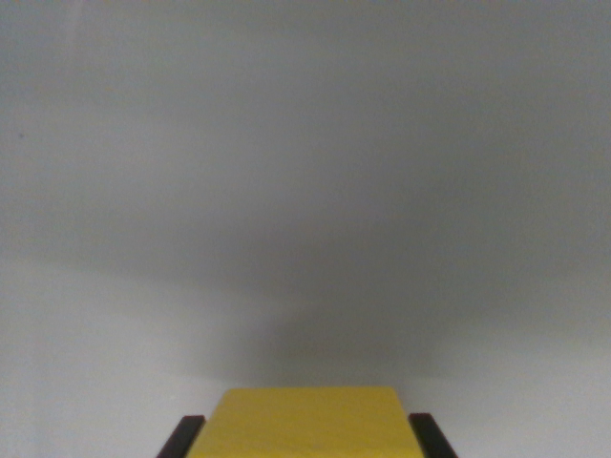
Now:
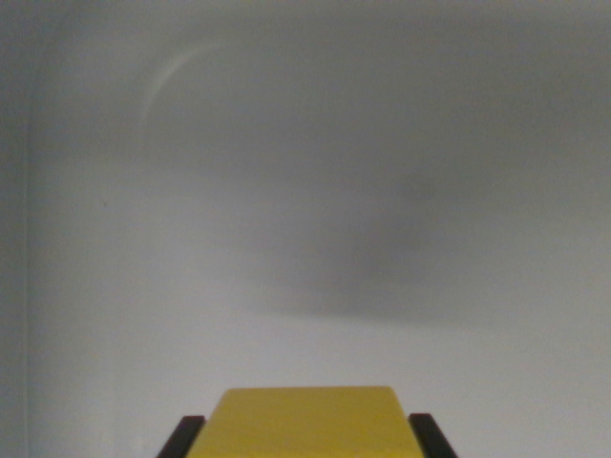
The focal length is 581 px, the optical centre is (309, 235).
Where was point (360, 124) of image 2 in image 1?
[382, 22]
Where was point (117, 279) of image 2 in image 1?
[43, 236]
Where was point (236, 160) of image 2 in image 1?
[208, 72]
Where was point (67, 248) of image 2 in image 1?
out of view
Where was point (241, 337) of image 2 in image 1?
[214, 319]
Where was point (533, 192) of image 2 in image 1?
out of view
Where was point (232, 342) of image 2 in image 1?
[202, 325]
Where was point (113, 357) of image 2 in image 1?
[36, 345]
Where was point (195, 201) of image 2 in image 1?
[151, 130]
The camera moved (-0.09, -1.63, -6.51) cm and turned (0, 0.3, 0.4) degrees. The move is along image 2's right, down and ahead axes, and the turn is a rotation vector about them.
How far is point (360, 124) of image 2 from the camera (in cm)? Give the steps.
Same point in image 1: (382, 22)
Lens distortion: small
With the camera's turn undone = (382, 22) rotated by (0, -0.3, -0.4) degrees = (377, 22)
Disparity in y = 22 - 124 = -102 px
Pixels from centre = 22 - 235 = -213 px
Depth = (focal length * move down - pixels from centre * move ahead) / disparity = (581 * (-1.63) - (-213) * (-6.51)) / (-102) = (-947.03 - 1386.63) / (-102) = -2333.66 / (-102) = 22.9 cm
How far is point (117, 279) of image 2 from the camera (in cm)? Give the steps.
Same point in image 1: (43, 236)
Lens distortion: small
With the camera's turn undone = (43, 236) rotated by (0, -0.3, -0.4) degrees = (39, 238)
Disparity in x = 39 - 117 = -78 px
Pixels from centre = 39 - 309 = -270 px
Depth = (focal length * move right - pixels from centre * move ahead) / disparity = (581 * (-0.09) - (-270) * (-6.51)) / (-78) = (-52.29 - 1757.7) / (-78) = -1809.99 / (-78) = 23.2 cm
